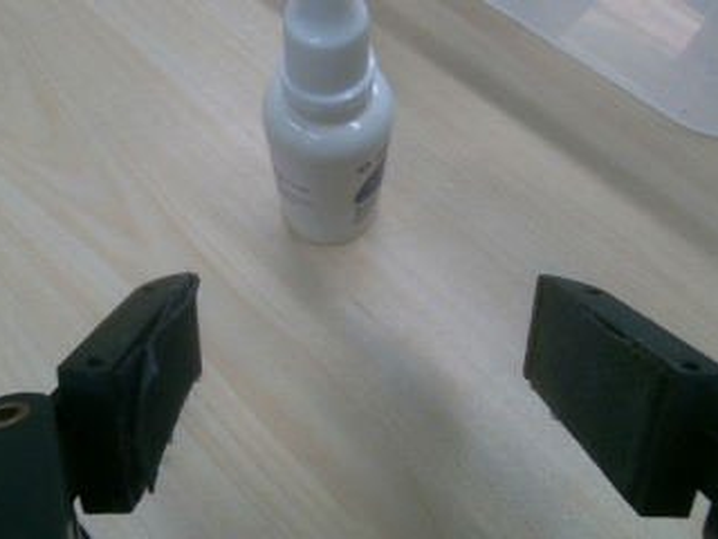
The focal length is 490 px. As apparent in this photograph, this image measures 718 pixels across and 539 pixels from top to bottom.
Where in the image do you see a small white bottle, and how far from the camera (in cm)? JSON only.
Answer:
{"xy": [328, 124], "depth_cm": 10.6}

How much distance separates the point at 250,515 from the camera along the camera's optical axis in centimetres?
12.6

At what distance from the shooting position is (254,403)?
135 mm

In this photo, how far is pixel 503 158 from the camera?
0.542ft

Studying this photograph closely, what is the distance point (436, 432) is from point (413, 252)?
0.05 m

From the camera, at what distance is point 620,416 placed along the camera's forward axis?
78 millimetres

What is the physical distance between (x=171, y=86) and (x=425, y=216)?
0.10 m

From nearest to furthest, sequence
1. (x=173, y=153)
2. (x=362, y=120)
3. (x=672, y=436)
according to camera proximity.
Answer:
(x=672, y=436) → (x=362, y=120) → (x=173, y=153)

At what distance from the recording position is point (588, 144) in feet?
0.56

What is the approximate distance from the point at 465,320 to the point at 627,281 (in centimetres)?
5.1

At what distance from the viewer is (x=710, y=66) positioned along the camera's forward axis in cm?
18.2

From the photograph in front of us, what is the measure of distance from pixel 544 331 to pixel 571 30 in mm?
139

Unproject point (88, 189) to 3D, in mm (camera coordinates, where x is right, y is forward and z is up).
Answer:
(-89, 153, 26)

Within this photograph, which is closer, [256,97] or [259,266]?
[259,266]

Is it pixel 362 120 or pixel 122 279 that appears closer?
pixel 362 120

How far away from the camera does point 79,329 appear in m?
0.14

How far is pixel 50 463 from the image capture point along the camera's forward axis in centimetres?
5.2

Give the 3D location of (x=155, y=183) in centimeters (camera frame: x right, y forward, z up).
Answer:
(-6.7, 15.5, 2.8)
